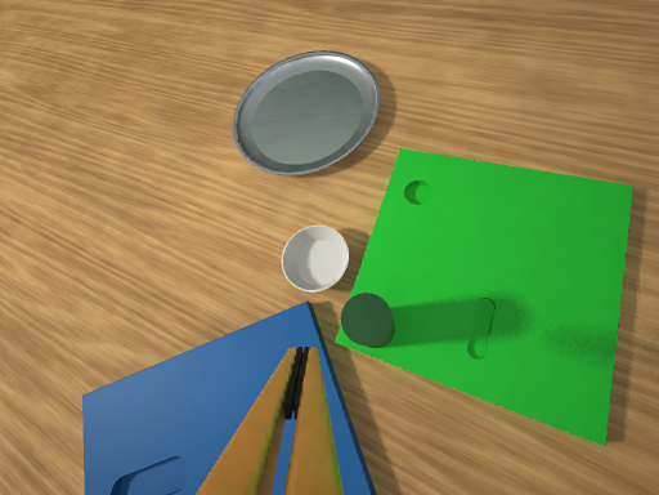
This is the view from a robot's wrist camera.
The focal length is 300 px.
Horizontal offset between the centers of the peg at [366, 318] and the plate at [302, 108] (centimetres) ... 20
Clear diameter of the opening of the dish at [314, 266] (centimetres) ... 5
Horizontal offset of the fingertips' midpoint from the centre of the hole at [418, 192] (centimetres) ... 13
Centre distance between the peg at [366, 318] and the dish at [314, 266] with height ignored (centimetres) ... 6
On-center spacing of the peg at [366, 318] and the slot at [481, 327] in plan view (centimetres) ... 6
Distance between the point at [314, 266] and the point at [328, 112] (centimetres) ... 15
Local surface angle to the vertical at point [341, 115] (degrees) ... 90
